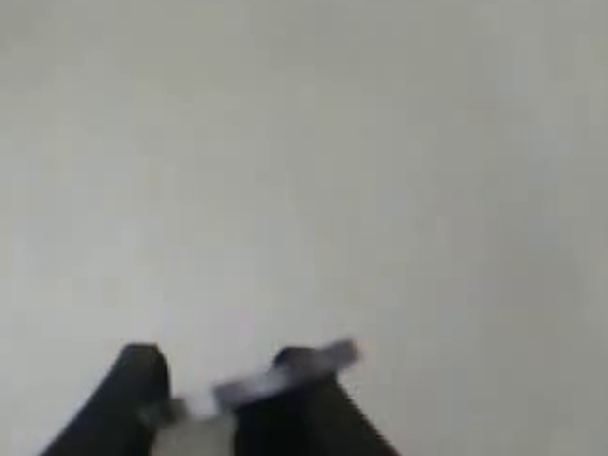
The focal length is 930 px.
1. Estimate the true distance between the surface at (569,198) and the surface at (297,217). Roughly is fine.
roughly 0.13m
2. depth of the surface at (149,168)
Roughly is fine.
roughly 0.40m
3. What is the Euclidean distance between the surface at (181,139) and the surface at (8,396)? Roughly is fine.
roughly 0.13m
